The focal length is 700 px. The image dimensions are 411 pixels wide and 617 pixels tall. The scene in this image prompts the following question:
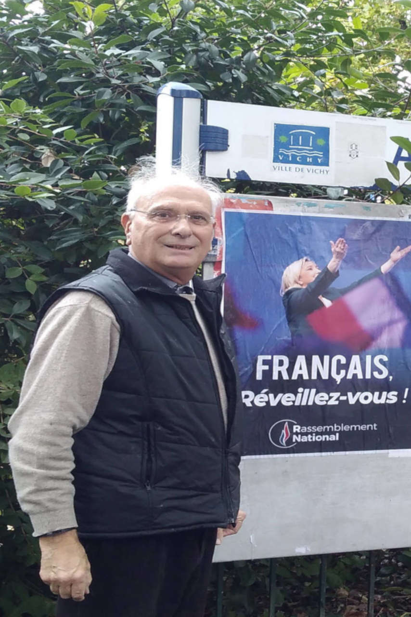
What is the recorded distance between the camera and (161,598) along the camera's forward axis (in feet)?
6.34

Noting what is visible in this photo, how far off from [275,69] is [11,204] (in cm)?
155

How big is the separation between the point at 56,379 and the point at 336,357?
4.10 feet

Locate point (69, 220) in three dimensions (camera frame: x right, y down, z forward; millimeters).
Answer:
(-584, -379, 3002)

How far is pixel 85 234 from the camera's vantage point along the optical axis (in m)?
2.84

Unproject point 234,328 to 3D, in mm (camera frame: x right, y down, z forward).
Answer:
(103, 72, 2523)

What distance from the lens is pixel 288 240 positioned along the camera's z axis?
2.60 metres

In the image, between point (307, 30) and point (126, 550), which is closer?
point (126, 550)

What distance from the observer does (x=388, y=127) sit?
2.72 metres

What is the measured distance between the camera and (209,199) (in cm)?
211

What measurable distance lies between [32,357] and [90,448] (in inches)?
10.8

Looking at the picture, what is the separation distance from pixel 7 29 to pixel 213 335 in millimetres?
2001

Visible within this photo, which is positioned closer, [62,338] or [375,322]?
[62,338]

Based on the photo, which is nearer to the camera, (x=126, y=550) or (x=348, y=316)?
(x=126, y=550)

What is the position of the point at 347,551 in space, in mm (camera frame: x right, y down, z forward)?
(539, 919, 2652)

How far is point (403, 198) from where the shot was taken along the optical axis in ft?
9.43

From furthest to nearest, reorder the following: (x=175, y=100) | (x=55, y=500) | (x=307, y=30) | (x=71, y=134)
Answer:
(x=307, y=30) → (x=71, y=134) → (x=175, y=100) → (x=55, y=500)

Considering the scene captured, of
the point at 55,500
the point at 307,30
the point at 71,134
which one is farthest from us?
the point at 307,30

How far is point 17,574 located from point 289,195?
80.3 inches

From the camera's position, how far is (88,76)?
3234mm

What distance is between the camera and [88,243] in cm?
288

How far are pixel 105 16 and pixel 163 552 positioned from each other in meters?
2.37

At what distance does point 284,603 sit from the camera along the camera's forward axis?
3.45 metres
